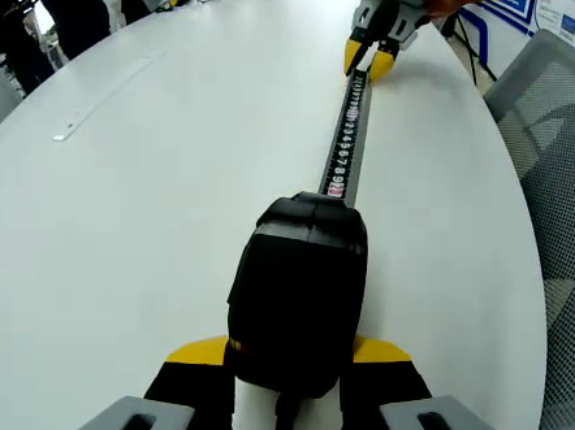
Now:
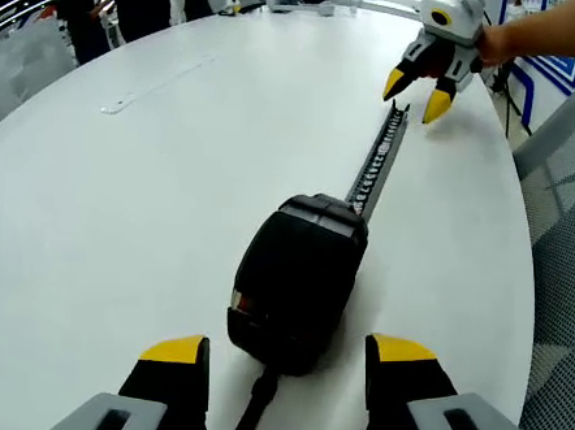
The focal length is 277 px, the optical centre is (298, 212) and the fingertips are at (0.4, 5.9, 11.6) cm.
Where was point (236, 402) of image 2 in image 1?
[256, 408]
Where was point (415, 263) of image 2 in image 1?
[413, 235]
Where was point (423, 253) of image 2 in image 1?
[419, 222]
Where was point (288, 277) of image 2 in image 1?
[288, 309]
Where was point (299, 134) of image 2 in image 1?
[260, 118]
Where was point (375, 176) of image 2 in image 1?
[350, 145]
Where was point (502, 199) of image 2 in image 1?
[483, 147]
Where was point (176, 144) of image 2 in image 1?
[135, 156]
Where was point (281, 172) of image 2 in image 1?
[250, 163]
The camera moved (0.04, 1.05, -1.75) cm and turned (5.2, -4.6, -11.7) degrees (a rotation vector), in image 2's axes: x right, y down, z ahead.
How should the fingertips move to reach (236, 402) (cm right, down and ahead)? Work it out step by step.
In image 1: (256, 408)
Lens distortion: too large to triangulate
Estimated depth ≈ 12.5 cm
Right of the camera ≈ -3.5 cm
Down from the camera ≈ 10.6 cm
Offset = (right, down, depth) - fingertips = (-3.5, 10.6, 12.5) - (0.4, 5.9, 11.6) = (-3.9, 4.7, 0.9) cm
Between the fingers? no
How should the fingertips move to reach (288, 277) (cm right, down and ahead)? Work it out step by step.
In image 1: (288, 309)
Lens distortion: small
With the camera's turn undone = (288, 309) rotated by (-5.2, 4.6, 11.7) degrees = (287, 336)
Shift in y = 336 - 277 = 59 px
Pixels from centre = 336 - 212 = 124 px
Depth = (focal length * move down - pixels from centre * move ahead) / shift = (277 * 1.05 - 124 * (-1.75)) / 59 = (290.85 - (-217)) / 59 = 507.85 / 59 = 8.6 cm
Right of the camera = (x - centre x) * depth / focal length = (288 - 298) * 8.6 / 277 = -0.3 cm
Down from the camera = (y - centre y) * depth / focal length = (277 - 212) * 8.6 / 277 = 2.0 cm
Offset = (right, down, depth) - fingertips = (-0.3, 2.0, 8.6) - (0.4, 5.9, 11.6) = (-0.7, -3.9, -3.0) cm
Between the fingers? no
